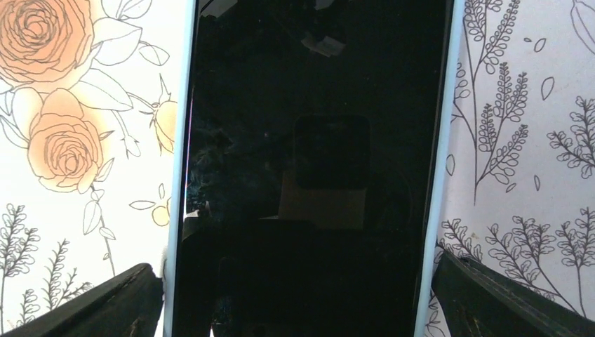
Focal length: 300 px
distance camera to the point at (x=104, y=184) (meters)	0.100
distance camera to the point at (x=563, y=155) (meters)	0.092
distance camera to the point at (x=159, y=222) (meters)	0.100
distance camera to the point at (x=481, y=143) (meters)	0.093
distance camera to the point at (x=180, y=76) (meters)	0.096
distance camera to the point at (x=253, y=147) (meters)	0.094
